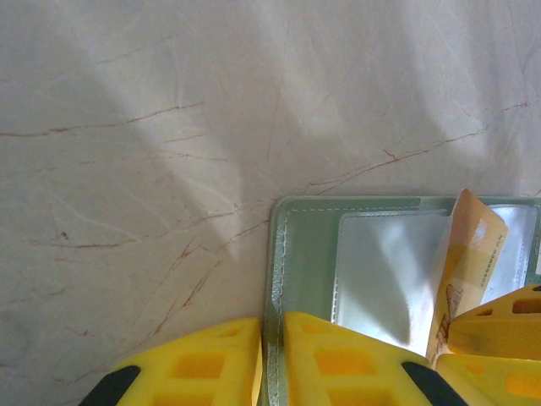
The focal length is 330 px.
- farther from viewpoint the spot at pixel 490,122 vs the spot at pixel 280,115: The spot at pixel 490,122
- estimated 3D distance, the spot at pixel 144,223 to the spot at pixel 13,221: 0.023 m
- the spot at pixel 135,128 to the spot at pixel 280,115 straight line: 0.036 m
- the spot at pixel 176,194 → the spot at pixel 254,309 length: 0.039 m
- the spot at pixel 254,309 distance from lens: 0.090 m
